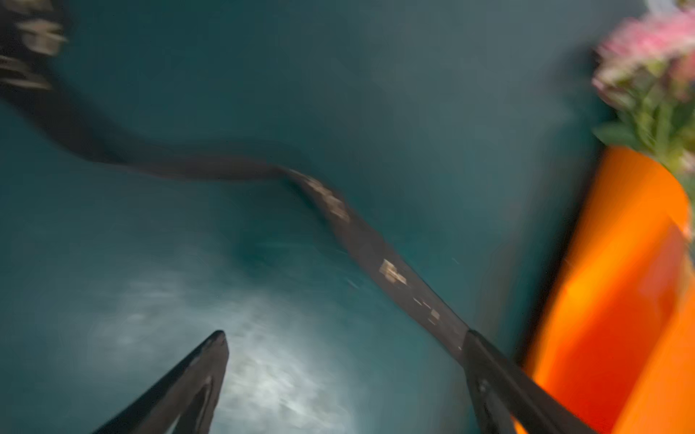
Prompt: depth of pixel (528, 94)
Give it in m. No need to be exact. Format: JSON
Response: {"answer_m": 0.20}

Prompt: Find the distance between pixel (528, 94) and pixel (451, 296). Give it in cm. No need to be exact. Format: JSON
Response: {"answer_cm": 17}

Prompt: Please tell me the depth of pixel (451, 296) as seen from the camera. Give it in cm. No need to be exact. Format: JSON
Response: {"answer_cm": 19}

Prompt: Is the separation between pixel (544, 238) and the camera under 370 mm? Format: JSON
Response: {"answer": true}

